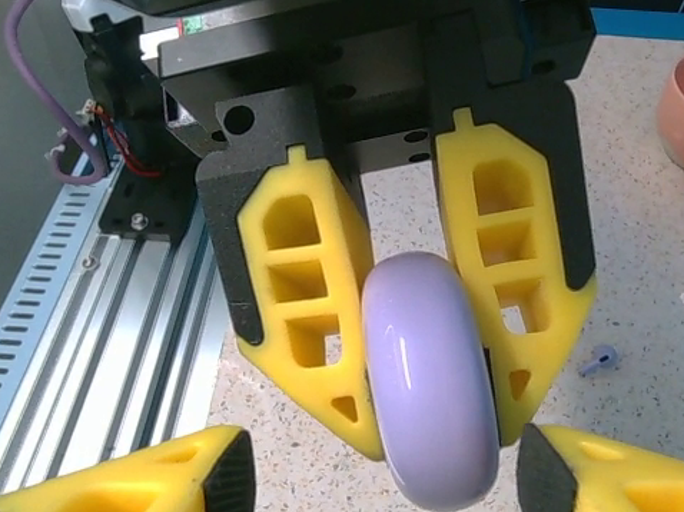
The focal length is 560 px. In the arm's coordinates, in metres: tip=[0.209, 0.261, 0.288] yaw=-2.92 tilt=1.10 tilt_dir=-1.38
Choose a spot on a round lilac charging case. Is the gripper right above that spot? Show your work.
Round lilac charging case: at (431, 385)
Where the gripper would land: (386, 454)
Error right in the picture ≈ 0.006 m
Error up in the picture ≈ 0.007 m
Picture right, in the arm's axes = (cos(yaw), sin(yaw)) = (cos(-2.92), sin(-2.92)) = (-0.976, -0.220)
Picture up, in the arm's axes = (-sin(yaw), cos(yaw)) = (0.220, -0.976)
Move = error right × picture right + error up × picture up = 0.006 × (-0.976, -0.220) + 0.007 × (0.220, -0.976) = (-0.004, -0.008) m
Goal = tip + move = (0.209, 0.261) + (-0.004, -0.008) = (0.205, 0.253) m
Distance to move = √((-0.004)² + (-0.008)²) = 0.009 m
Lined up (within 0.02 m)? 0.009 < 0.02, so yes
